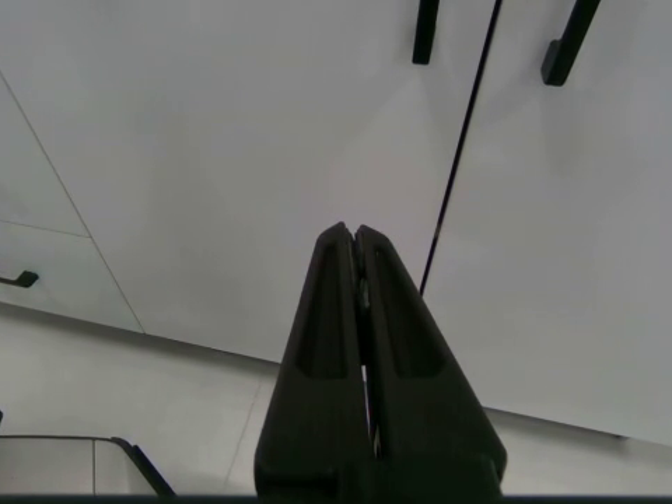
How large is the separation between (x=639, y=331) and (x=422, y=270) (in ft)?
0.68

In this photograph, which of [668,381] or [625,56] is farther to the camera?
[668,381]

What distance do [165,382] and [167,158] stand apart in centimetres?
46.8

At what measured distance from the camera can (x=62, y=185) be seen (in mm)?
474

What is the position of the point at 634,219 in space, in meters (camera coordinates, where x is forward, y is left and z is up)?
(0.342, -0.218, 0.024)

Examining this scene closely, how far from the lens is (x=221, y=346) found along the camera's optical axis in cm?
65.6

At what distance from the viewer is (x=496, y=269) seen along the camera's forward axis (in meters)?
0.41

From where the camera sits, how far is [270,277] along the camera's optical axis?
0.50m

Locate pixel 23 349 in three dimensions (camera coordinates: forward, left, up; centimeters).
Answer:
(78.5, 54.1, -16.9)

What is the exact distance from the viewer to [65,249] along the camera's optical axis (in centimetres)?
56.9

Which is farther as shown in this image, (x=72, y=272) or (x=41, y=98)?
(x=72, y=272)

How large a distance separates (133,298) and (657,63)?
1.965 feet

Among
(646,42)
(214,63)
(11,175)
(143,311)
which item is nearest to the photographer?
(646,42)

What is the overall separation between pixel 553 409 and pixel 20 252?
717 millimetres

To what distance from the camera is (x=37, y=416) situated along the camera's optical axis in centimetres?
71.1

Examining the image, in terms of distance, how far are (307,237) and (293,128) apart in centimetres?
11.9

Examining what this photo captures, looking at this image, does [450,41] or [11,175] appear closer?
[450,41]

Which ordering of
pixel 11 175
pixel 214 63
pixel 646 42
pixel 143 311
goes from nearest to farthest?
pixel 646 42 < pixel 214 63 < pixel 11 175 < pixel 143 311

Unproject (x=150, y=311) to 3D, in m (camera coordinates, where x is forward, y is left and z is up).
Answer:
(0.632, 0.255, -0.083)

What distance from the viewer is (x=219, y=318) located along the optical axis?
59.7 cm

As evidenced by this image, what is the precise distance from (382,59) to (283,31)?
67mm

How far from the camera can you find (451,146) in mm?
328

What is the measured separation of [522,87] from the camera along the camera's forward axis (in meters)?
0.28
